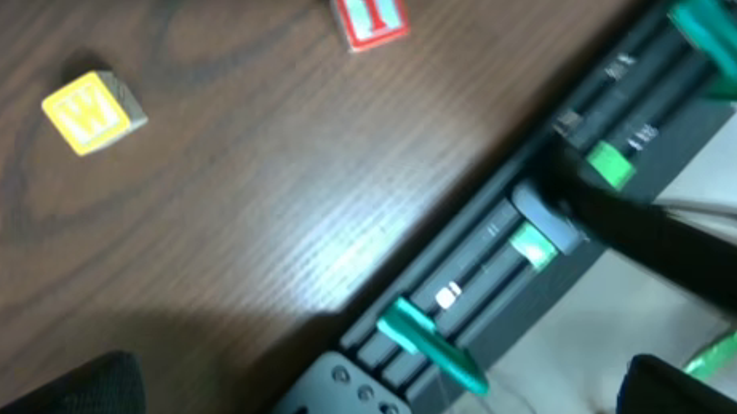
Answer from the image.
Query: The block at <93, 109> width? Use centimeters. Tell me briefly.
Result: 4 cm or so.
Query: How far off is the block at <93, 109> from whoever took this picture? Use centimeters. Tell me briefly.
Result: Its depth is about 24 cm.
